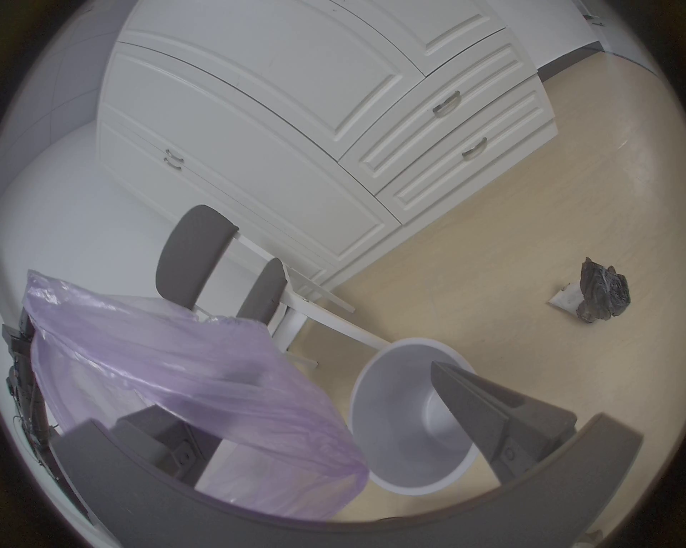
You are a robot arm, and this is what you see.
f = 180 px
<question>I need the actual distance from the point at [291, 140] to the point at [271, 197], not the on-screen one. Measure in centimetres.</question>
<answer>24.7 cm.</answer>
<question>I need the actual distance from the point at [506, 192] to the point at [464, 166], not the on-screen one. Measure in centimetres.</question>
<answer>17.7 cm.</answer>
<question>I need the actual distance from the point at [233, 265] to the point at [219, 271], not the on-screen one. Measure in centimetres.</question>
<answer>10.3 cm.</answer>
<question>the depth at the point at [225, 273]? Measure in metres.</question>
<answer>1.111 m.</answer>
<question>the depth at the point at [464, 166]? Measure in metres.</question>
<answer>0.533 m.</answer>
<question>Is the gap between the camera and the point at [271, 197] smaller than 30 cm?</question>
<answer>No.</answer>
